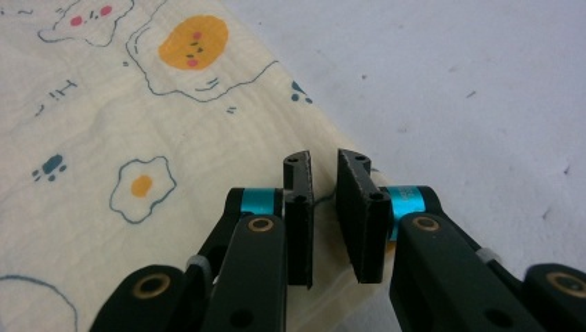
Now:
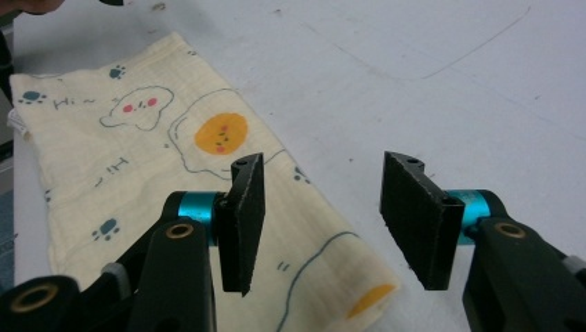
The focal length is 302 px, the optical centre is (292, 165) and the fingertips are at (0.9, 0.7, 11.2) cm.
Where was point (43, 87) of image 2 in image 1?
out of view
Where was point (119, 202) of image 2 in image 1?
[66, 134]
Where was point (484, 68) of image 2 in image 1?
out of view
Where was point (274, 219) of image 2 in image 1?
[266, 151]
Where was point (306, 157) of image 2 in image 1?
[306, 73]
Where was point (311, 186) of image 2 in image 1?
[314, 106]
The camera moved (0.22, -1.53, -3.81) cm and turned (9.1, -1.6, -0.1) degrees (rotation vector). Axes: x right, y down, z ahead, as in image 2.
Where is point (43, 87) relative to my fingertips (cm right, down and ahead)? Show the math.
Same point in image 1: out of view, so can't triangulate
Depth by eye ≈ 24.2 cm
Right of the camera ≈ -20.2 cm
Down from the camera ≈ -6.3 cm
From the fingertips = (right, down, depth) − fingertips = (-20.2, -6.3, 24.2) − (0.9, 0.7, 11.2) = (-21.1, -7.0, 13.0) cm
Between the fingers? no
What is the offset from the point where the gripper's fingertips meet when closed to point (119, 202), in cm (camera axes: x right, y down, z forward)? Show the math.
Same point in image 1: (66, 134)
Lens distortion: small
Without the rotation = (66, 134) rotated by (-9.1, 1.6, 0.1) degrees = (80, 182)
Shift in x = 80 − 119 = -39 px
Pixels from centre = 80 − 292 = -212 px
Depth = (focal length × move right − pixels from centre × move ahead) ÷ shift = (302 × 0.22 − (-212) × (-3.81)) ÷ (-39) = (66.44 − 807.72) ÷ (-39) = -741.28 ÷ (-39) = 19.0 cm
Right of the camera = (x − centre x) × depth ÷ focal length = (119 − 292) × 19.0 ÷ 302 = -10.9 cm
Down from the camera = (y − centre y) × depth ÷ focal length = (202 − 165) × 19.0 ÷ 302 = 2.3 cm
From the fingertips = (right, down, depth) − fingertips = (-10.9, 2.3, 19.0) − (0.9, 0.7, 11.2) = (-11.8, 1.6, 7.8) cm
Between the fingers? no
